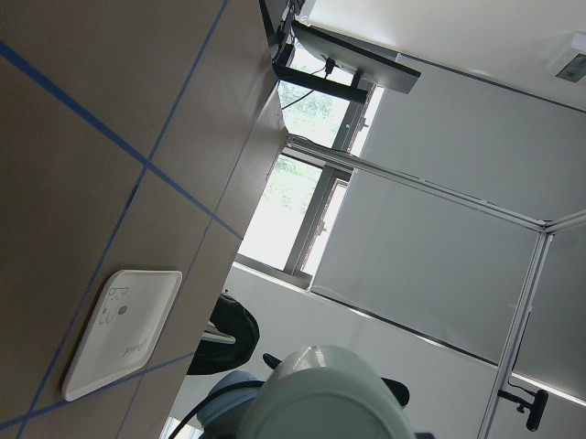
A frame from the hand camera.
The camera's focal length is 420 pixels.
the spot at <179, 373> camera range - 50.0 inches
depth at the spot at <145, 409> - 42.6 inches
depth difference (the spot at <506, 356> farther than the spot at <166, 138>) - 24.1 inches
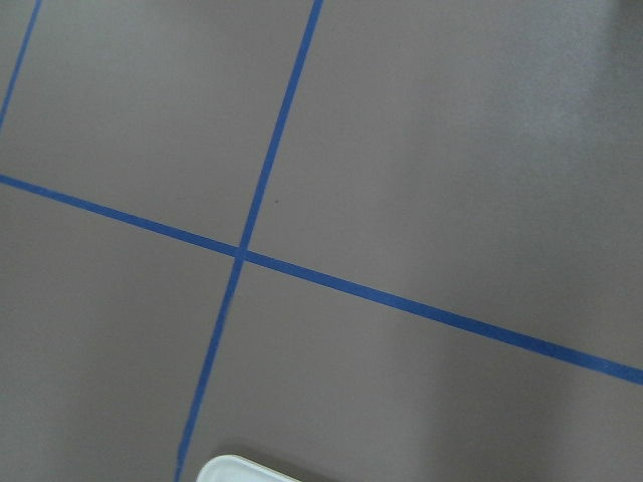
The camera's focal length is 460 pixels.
the spot at <494, 22> camera range - 15.6 inches
depth at the spot at <328, 92> - 17.3 inches
